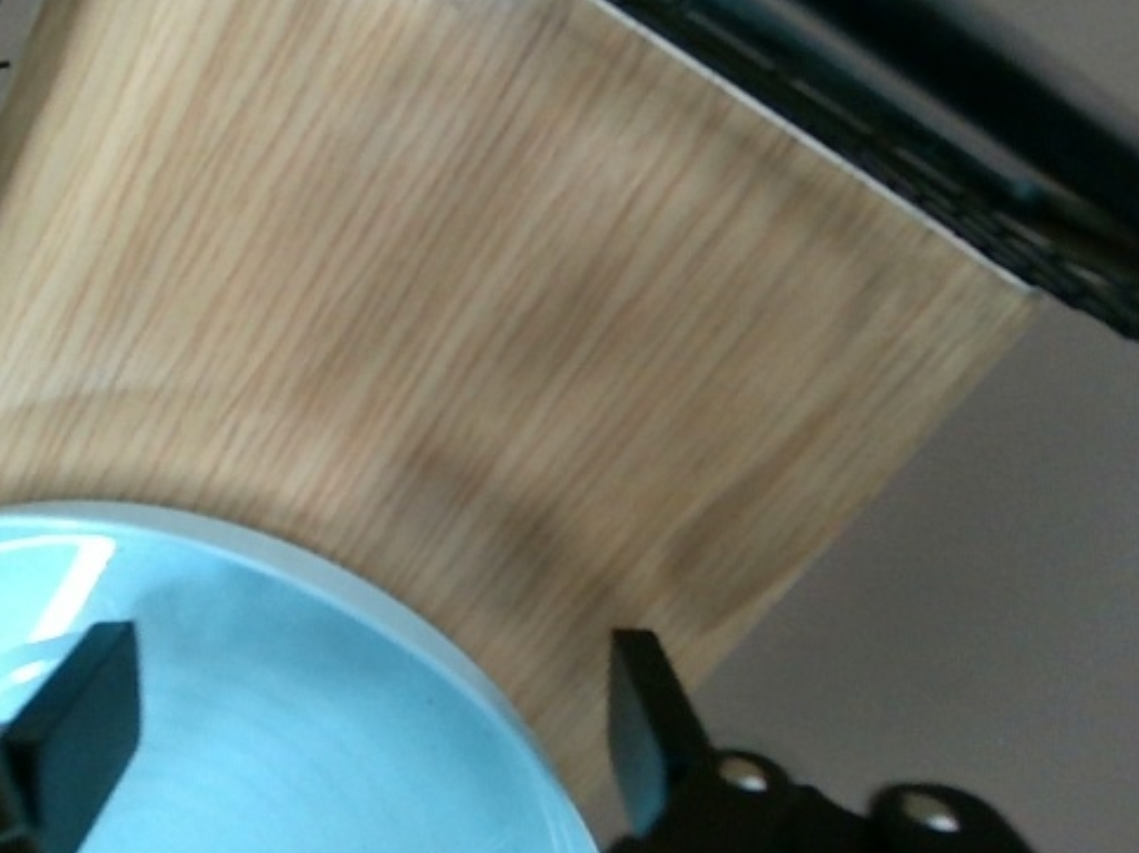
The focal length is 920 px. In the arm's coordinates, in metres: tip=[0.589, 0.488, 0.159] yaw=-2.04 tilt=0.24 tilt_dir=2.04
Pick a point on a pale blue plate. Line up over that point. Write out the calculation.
Pale blue plate: pixel (328, 748)
Where the gripper would land: (382, 658)
Gap right in the image ≈ -0.011 m
Gap up in the image ≈ -0.020 m
Image right, in the arm's axes = (cos(yaw), sin(yaw)) = (cos(-2.04), sin(-2.04)) = (-0.452, -0.892)
Image up, in the arm's axes = (-sin(yaw), cos(yaw)) = (0.892, -0.452)
Move = gap right × image right + gap up × image up = -0.011 × (-0.452, -0.892) + (-0.020) × (0.892, -0.452) = (-0.013, 0.019) m
New position = tip + move = (0.589, 0.488) + (-0.013, 0.019) = (0.576, 0.507) m
Distance to move = √((-0.013)² + 0.019²) = 0.023 m
Already lined up (within 0.02 m)? 0.023 ≥ 0.02, so no
